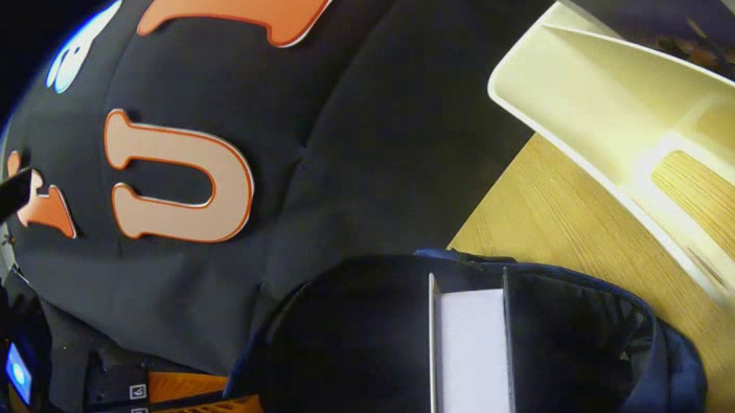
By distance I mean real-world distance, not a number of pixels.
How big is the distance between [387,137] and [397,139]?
0.052 feet

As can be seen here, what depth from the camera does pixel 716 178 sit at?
159 mm

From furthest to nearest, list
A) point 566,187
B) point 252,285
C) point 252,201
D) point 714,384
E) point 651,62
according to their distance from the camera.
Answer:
1. point 252,285
2. point 252,201
3. point 566,187
4. point 651,62
5. point 714,384

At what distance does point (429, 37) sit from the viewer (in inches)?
15.16

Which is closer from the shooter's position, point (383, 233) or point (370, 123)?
point (370, 123)

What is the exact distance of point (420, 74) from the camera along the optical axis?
0.421 metres

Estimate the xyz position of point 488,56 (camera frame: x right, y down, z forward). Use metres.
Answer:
(0.143, -0.243, 0.403)

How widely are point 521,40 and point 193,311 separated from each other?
761 millimetres

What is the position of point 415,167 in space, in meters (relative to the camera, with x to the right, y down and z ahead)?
(0.071, -0.068, 0.516)

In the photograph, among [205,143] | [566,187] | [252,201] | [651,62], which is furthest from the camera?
[252,201]

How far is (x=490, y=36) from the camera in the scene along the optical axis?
1.251 feet

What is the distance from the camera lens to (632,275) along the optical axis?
0.218m

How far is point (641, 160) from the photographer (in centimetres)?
23.7

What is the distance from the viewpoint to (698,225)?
16.4 centimetres

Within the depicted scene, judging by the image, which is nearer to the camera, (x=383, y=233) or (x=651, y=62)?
(x=651, y=62)

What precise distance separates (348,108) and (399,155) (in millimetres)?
115

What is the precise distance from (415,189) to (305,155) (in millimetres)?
185

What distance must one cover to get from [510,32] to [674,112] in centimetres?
25.3

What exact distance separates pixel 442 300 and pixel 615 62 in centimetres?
26.1

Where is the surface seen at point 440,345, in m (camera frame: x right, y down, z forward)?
(0.027, 0.062, 0.119)

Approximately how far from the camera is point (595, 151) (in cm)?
24.1

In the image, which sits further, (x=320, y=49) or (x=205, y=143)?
(x=205, y=143)

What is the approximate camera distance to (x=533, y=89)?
228mm
